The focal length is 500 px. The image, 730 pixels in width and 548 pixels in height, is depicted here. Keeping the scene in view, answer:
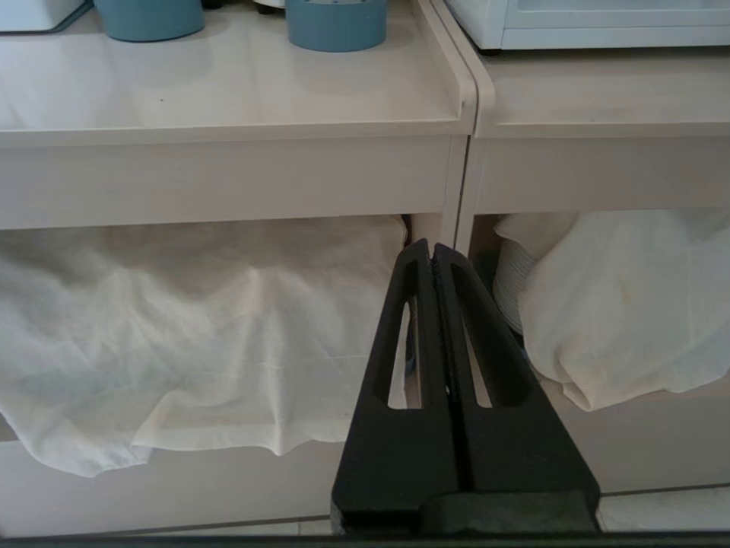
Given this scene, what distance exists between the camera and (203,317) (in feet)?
2.34

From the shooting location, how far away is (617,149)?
0.46 meters

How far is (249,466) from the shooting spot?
2.772 feet

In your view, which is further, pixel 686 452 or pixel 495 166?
pixel 686 452

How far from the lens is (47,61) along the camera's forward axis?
544 millimetres

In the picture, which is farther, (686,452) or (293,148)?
(686,452)

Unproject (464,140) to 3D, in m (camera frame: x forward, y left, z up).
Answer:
(0.451, -0.093, 0.123)

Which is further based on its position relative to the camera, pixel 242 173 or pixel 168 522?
pixel 168 522

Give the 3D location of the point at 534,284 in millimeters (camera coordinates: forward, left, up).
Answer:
(722, -255, -15)

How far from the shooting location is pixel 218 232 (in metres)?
0.78

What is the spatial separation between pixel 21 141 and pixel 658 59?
0.65 metres

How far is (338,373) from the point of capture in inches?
30.21

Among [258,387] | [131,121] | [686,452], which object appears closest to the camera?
[131,121]

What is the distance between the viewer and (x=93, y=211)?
0.48m

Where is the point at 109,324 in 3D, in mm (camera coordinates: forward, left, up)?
(724, 364, -72)

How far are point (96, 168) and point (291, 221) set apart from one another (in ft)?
1.14

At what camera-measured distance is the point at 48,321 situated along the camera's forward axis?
0.73 meters

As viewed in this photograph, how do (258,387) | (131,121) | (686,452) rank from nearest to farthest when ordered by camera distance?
(131,121) < (258,387) < (686,452)

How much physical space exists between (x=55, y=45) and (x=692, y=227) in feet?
2.76

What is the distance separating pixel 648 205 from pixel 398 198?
268mm

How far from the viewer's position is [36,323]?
735mm

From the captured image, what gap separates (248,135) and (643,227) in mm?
540

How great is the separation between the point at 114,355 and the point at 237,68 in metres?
0.47
